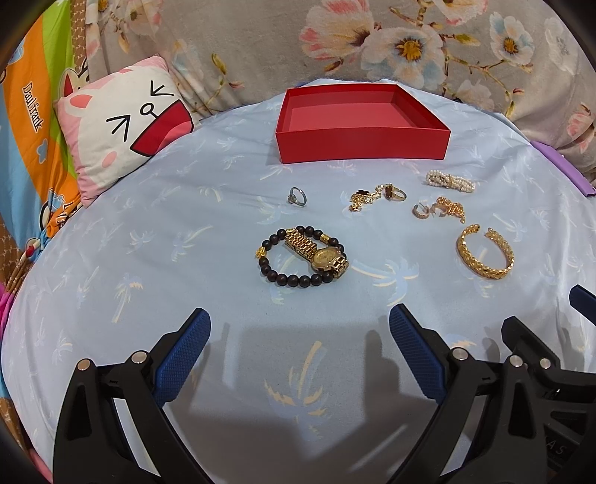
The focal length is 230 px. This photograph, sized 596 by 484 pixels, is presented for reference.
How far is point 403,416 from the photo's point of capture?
0.283 feet

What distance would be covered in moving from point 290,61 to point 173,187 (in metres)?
0.423

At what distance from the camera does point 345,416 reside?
93 mm

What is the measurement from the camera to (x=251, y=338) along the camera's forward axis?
13.4 centimetres

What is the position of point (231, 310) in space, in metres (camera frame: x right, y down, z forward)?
(-0.046, 0.048, 0.150)

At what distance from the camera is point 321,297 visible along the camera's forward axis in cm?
15.1

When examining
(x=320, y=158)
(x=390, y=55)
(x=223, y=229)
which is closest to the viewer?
(x=223, y=229)

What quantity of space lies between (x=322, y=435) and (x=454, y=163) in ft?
1.160

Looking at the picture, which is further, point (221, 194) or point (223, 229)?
point (221, 194)

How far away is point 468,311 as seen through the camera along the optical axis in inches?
4.77

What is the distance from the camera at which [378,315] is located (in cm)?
13.4

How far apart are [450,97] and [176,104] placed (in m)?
0.720

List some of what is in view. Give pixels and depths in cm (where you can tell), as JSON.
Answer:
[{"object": "gold watch", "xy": [320, 253], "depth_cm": 16.9}, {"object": "empty red cardboard box", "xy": [361, 123]}, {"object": "black bead bracelet", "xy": [294, 277]}, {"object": "light blue palm-tree bed sheet", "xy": [149, 242], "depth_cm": 21.7}, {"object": "thin gold chains", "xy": [363, 197]}]

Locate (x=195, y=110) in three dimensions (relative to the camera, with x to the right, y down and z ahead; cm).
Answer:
(-31.0, -39.7, 56.3)

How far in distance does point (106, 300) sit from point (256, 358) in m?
0.173

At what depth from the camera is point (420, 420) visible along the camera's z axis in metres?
0.082

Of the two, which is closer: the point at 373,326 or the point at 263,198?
the point at 373,326

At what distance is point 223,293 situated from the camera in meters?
0.162
